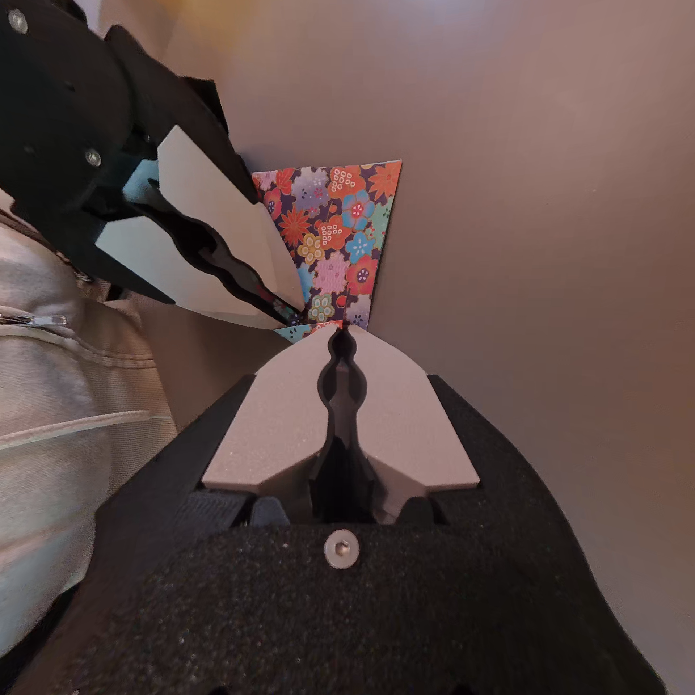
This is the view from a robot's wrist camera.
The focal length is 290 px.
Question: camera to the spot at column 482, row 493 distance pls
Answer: 6.3cm or so.

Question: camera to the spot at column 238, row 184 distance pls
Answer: 13.1cm or so.

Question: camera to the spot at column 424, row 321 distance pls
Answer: 12.9cm or so.

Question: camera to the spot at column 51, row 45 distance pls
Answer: 10.5cm or so.

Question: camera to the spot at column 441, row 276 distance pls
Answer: 12.5cm or so.

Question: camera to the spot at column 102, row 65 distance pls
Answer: 10.8cm or so.

